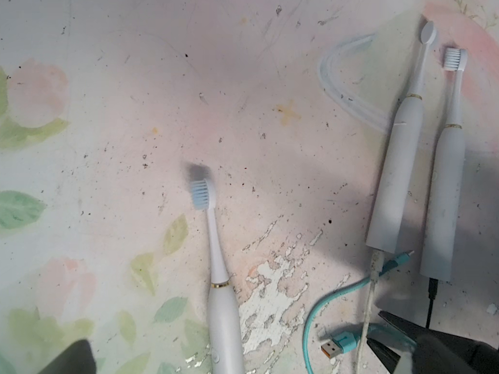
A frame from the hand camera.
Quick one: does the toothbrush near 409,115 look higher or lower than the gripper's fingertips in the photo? higher
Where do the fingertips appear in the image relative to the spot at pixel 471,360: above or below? above
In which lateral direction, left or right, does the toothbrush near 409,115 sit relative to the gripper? right
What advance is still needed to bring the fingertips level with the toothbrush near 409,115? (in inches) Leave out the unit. 8.6
